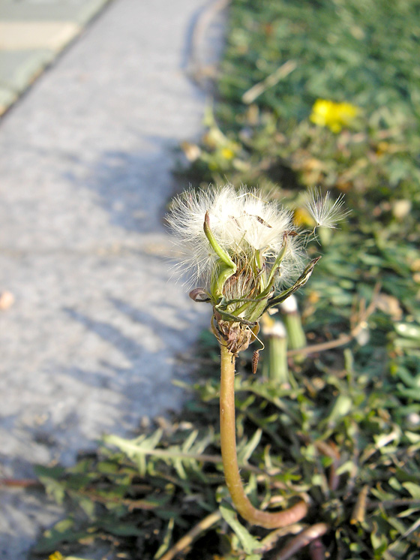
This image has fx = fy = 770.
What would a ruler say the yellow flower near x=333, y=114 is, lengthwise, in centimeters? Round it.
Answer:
~3cm
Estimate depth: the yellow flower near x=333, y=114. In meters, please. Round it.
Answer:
~0.55m
